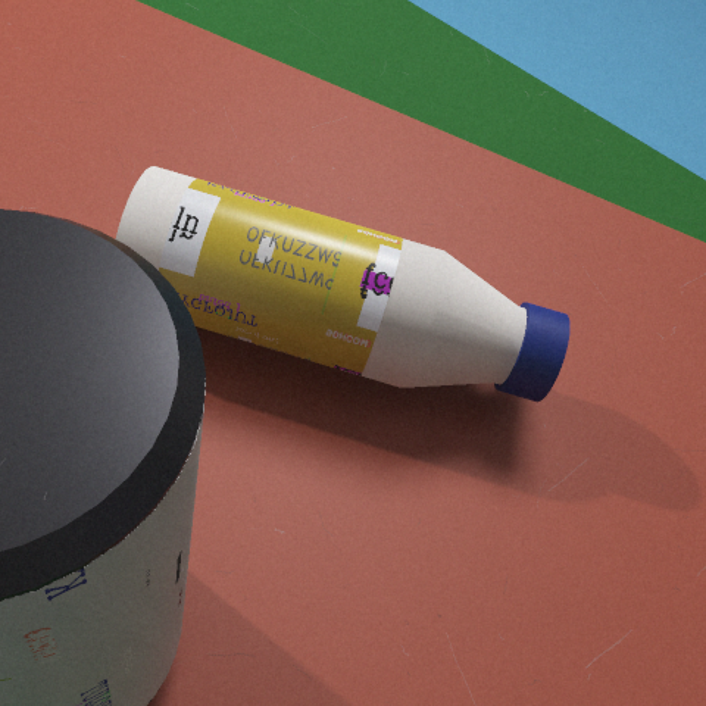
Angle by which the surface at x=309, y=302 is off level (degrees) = 53
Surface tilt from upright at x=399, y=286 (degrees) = 68
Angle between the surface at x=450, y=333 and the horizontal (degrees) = 49
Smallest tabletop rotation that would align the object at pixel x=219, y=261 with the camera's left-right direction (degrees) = 12
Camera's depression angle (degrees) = 52
